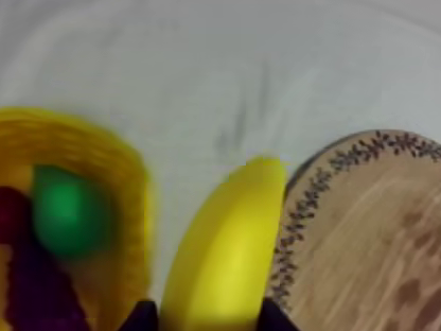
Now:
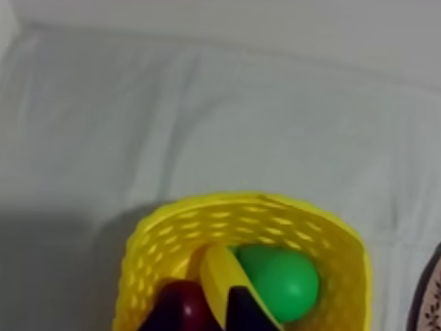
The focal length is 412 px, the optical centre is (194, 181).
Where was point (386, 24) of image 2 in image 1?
out of view
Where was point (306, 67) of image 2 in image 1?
out of view
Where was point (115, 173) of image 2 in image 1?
out of view
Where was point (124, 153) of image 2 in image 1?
out of view
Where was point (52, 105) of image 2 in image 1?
out of view
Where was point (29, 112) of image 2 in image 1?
out of view
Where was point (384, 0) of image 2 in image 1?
out of view
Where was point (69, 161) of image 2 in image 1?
out of view
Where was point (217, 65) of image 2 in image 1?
out of view
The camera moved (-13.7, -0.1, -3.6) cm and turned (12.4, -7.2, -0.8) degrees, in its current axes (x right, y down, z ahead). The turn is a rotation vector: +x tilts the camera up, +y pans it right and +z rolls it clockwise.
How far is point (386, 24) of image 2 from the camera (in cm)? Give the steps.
Match in image 1: out of view, so can't triangulate
Depth by eye ≈ 44.6 cm
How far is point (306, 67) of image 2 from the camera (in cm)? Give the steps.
Match in image 1: out of view, so can't triangulate
Depth by eye ≈ 51.7 cm
